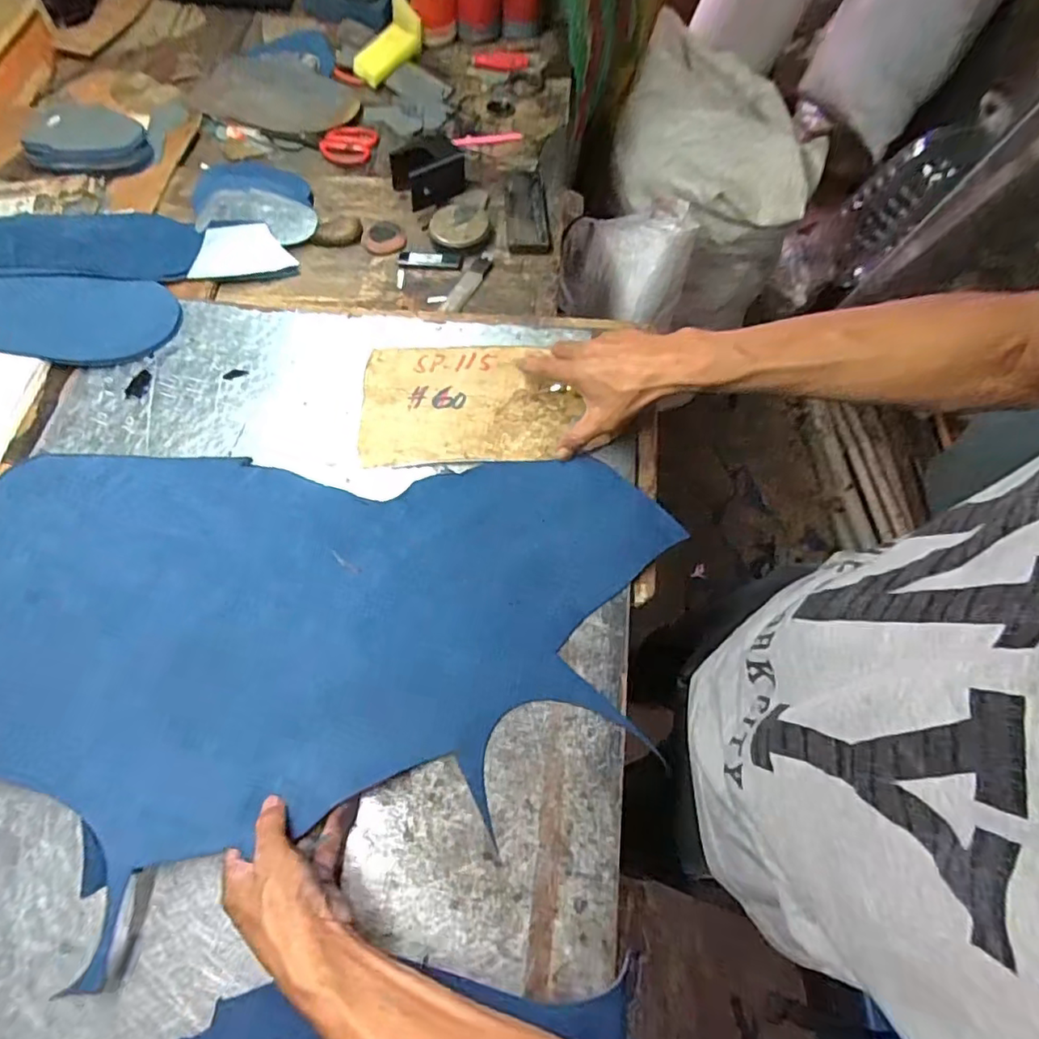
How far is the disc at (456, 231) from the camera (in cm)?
74.6
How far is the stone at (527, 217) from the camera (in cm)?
76.9
